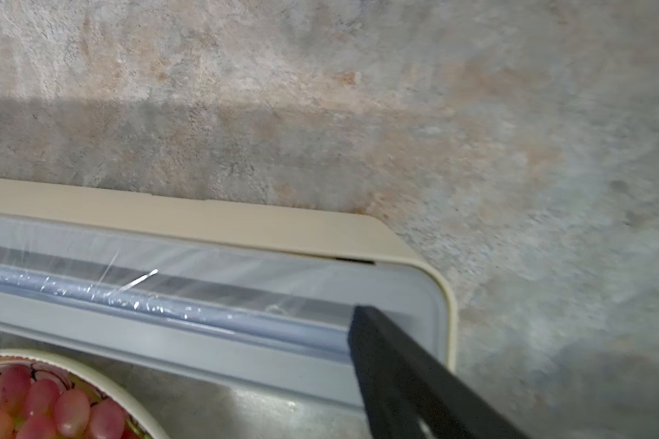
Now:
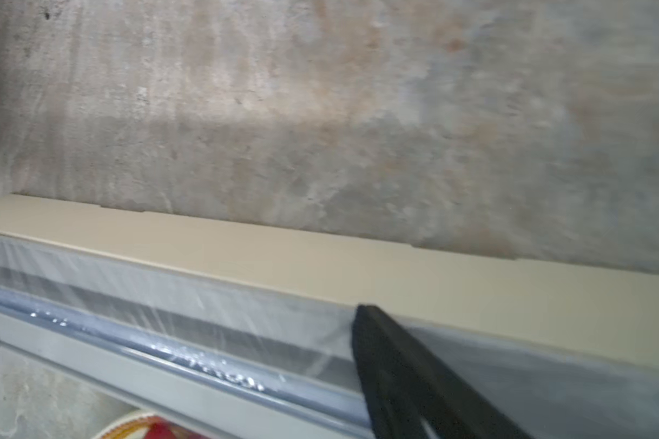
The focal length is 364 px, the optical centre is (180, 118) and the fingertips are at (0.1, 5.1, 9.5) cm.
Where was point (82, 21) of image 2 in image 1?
out of view
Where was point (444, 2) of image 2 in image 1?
[155, 47]
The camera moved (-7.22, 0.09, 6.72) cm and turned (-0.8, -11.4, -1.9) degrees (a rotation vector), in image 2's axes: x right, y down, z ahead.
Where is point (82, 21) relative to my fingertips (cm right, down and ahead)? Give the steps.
Match in image 1: out of view, so can't triangulate
Depth by eye ≈ 21.6 cm
Right of the camera ≈ -5.8 cm
Down from the camera ≈ -5.4 cm
Offset = (right, down, depth) - fingertips = (-5.8, -5.4, 21.6) - (0.1, 5.1, 9.5) = (-5.9, -10.5, 12.1) cm
Would closing now pinch that exact spot? no
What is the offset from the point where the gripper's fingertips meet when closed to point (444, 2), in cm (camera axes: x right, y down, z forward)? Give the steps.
Match in image 1: (155, 47)
Lens distortion: small
Without the rotation = (155, 47) rotated by (0.8, 11.4, 1.9) degrees = (230, 42)
Disparity in x = 230 - 444 = -214 px
Pixels from centre = 230 - 180 = 50 px
Depth = (focal length · move right - pixels from centre · move ahead) / disparity = (364 · (-7.22) - 50 · 6.72) / (-214) = (-2628.08 - 336) / (-214) = -2964.08 / (-214) = 13.9 cm
Right of the camera ≈ 10.1 cm
Down from the camera ≈ -4.1 cm
Offset = (right, down, depth) - fingertips = (10.1, -4.1, 13.9) - (0.1, 5.1, 9.5) = (10.0, -9.2, 4.4) cm
Would closing now pinch that exact spot? no
